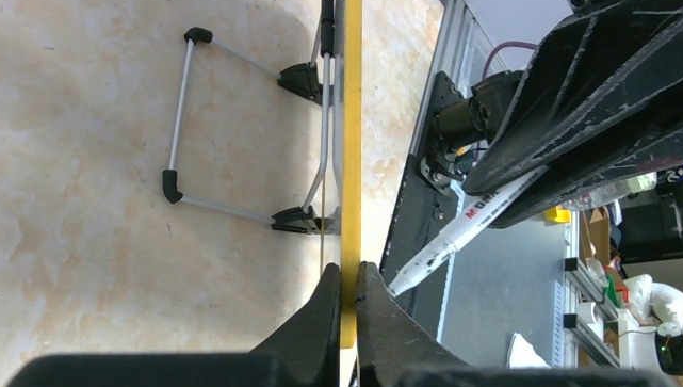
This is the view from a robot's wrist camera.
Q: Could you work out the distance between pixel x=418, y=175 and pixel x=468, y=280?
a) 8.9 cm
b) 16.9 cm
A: b)
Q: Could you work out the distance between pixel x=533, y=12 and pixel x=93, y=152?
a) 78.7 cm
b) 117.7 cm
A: a)
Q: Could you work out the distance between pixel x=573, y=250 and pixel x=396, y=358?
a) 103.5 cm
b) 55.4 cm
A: a)
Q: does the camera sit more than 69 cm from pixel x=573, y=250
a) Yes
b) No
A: a)
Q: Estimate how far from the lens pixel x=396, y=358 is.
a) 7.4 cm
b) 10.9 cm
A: a)
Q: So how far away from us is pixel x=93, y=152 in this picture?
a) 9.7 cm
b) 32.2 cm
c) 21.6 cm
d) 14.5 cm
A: b)
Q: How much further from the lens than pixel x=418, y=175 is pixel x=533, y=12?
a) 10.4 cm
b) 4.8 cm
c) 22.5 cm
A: c)
